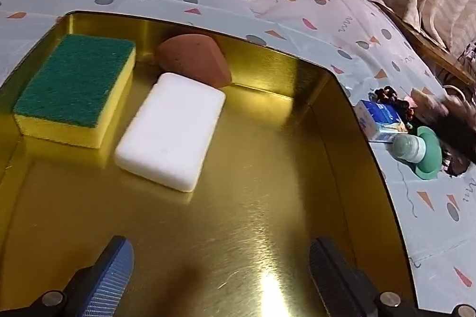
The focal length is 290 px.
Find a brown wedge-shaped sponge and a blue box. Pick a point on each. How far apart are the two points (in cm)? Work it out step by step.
Brown wedge-shaped sponge: pixel (194, 59), depth: about 24.0 cm
Blue box: pixel (380, 118), depth: about 33.2 cm
Gap in the image plane: about 22.8 cm
Depth gap = 33.2 - 24.0 = 9.2 cm
Distance = sqrt(gap in the image plane^2 + depth gap^2) = sqrt(22.8^2 + 9.2^2) = 24.6 cm
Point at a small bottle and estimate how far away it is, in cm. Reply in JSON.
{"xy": [408, 144], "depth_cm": 32.2}
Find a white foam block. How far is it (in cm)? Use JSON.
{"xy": [170, 130], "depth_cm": 20.2}
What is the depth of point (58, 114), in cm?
17.6
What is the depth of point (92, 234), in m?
0.17
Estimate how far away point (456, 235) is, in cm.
28.6
